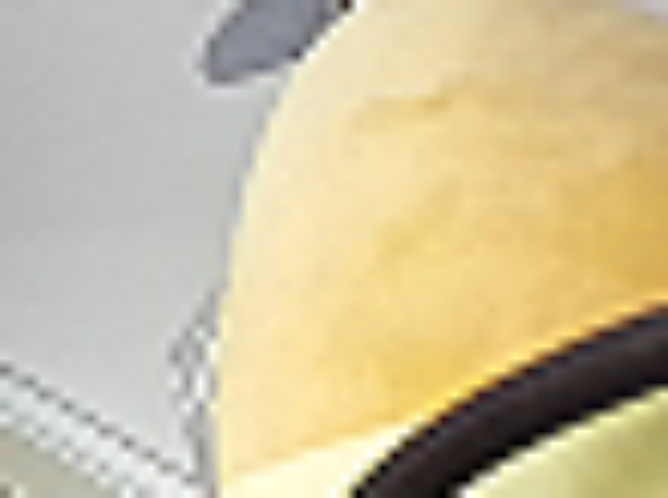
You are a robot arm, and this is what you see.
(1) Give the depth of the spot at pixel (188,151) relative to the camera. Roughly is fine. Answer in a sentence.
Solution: By my estimate, the spot at pixel (188,151) is 100 cm from the camera.
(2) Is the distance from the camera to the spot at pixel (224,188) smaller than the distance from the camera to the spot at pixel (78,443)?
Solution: yes
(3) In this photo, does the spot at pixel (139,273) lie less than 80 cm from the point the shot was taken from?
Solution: no
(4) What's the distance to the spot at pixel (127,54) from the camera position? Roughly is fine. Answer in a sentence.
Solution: Relative to the camera, the spot at pixel (127,54) sits at a depth of 92 cm.
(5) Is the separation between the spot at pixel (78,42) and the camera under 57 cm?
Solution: no
